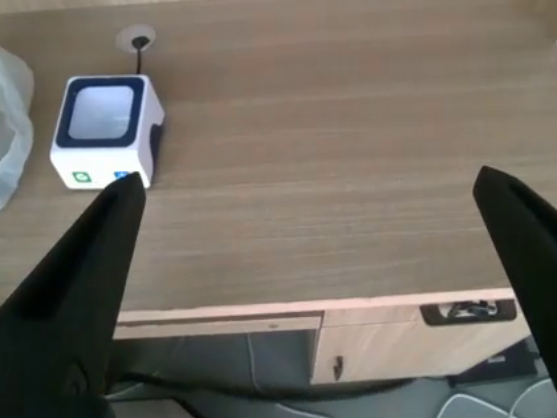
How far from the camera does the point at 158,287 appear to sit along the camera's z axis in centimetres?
41.4

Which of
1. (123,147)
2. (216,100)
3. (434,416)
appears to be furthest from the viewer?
(434,416)

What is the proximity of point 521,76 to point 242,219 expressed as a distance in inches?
15.62

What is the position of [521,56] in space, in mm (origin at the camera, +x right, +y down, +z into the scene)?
(314, -197, 555)

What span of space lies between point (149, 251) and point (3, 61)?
0.331m

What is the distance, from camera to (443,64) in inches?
21.63

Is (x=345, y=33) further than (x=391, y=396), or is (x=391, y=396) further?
(x=391, y=396)

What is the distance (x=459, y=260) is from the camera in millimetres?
426

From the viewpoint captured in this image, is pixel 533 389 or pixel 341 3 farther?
pixel 533 389

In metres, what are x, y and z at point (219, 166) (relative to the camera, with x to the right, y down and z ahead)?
(-0.065, -0.047, 0.477)

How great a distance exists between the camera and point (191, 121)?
508 millimetres

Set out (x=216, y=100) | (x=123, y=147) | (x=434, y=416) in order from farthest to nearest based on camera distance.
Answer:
(x=434, y=416) → (x=216, y=100) → (x=123, y=147)

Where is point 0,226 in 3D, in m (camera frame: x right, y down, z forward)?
(-0.288, 0.018, 0.440)

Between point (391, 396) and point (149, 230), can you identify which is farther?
point (391, 396)

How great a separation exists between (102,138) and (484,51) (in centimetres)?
48.3

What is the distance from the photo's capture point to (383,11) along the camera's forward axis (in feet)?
1.974

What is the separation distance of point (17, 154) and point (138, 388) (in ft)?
2.717

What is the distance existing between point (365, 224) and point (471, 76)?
0.256 meters

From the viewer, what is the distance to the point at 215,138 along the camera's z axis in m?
0.495

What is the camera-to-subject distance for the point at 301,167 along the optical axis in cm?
47.6

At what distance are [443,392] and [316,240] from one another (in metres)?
0.922

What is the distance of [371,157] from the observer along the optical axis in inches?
18.97

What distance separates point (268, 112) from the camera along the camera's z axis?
51.4cm
